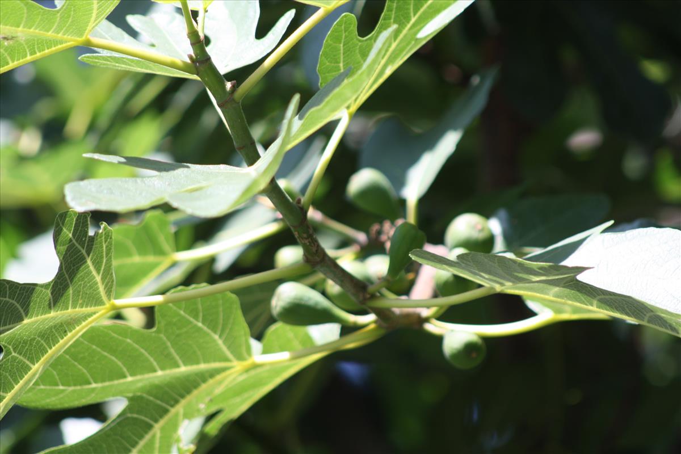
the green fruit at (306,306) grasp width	2 centimetres.
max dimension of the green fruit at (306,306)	4 centimetres.
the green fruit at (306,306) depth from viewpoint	58 centimetres.
